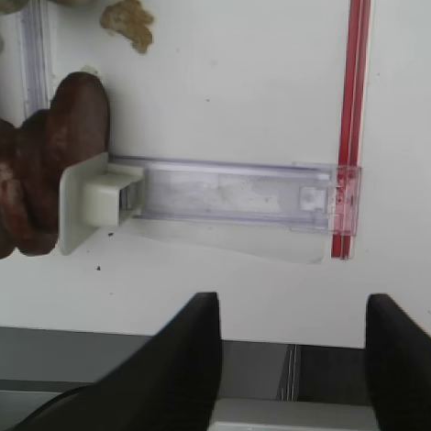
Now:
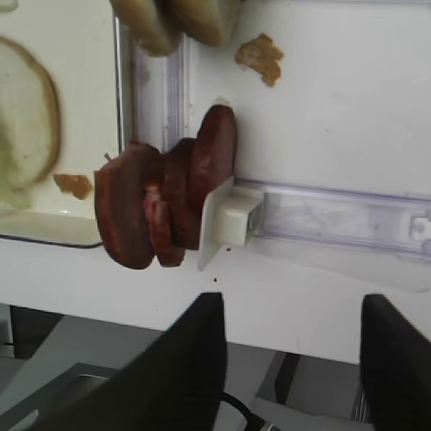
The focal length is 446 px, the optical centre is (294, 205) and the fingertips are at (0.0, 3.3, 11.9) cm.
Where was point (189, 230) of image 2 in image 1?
[50, 211]
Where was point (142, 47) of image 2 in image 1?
out of view
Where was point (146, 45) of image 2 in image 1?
out of view
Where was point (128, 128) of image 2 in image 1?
out of view
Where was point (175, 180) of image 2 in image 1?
[29, 155]
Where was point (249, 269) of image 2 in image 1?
[135, 253]
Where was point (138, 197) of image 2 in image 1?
out of view
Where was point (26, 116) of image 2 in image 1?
out of view
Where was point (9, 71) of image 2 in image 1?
out of view
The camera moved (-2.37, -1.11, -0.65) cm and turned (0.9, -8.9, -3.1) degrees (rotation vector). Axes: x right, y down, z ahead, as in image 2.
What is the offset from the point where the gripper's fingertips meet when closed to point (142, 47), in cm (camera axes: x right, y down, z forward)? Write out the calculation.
Same point in image 1: out of view, so can't triangulate
Depth: about 19.0 cm
Right of the camera = (x - centre x) * depth / focal length = (142 - 294) * 19.0 / 446 = -6.5 cm
Down from the camera = (y - centre y) * depth / focal length = (47 - 205) * 19.0 / 446 = -6.7 cm
Offset = (right, down, depth) - fingertips = (-6.5, -6.7, 19.0) - (0.0, 3.3, 11.9) = (-6.5, -10.0, 7.1) cm
Is that point where the fingertips would close? no
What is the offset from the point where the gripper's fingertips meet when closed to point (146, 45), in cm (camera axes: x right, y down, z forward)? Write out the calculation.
Same point in image 1: out of view, so can't triangulate
Depth: about 18.6 cm
Right of the camera = (x - centre x) * depth / focal length = (146 - 294) * 18.6 / 446 = -6.2 cm
Down from the camera = (y - centre y) * depth / focal length = (45 - 205) * 18.6 / 446 = -6.7 cm
Offset = (right, down, depth) - fingertips = (-6.2, -6.7, 18.6) - (0.0, 3.3, 11.9) = (-6.2, -10.0, 6.7) cm
Is that point where the fingertips would close? no
